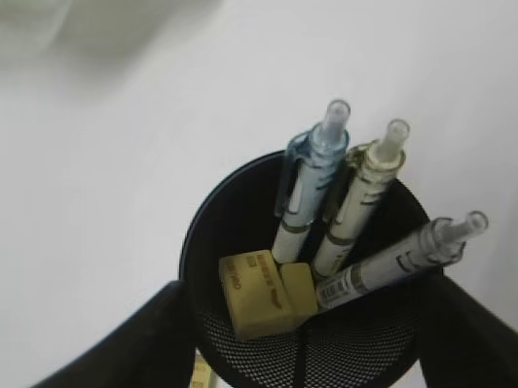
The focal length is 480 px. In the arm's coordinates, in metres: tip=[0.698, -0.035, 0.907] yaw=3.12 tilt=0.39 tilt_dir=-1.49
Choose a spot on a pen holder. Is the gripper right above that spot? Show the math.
Pen holder: pixel (349, 352)
Where the gripper would land: (312, 271)
Error right in the image ≈ 0.013 m
Error up in the image ≈ -0.028 m
Image right, in the arm's axes = (cos(yaw), sin(yaw)) = (cos(3.12), sin(3.12)) = (-1.000, 0.022)
Image up, in the arm's axes = (-sin(yaw), cos(yaw)) = (-0.022, -1.000)
Move = error right × image right + error up × image up = 0.013 × (-1.000, 0.022) + (-0.028) × (-0.022, -1.000) = (-0.012, 0.028) m
Target = tip + move = (0.698, -0.035) + (-0.012, 0.028) = (0.686, -0.007) m
Distance to move = √((-0.012)² + 0.028²) = 0.030 m
Lined up (within 0.02 m)? 0.030 ≥ 0.02, so no
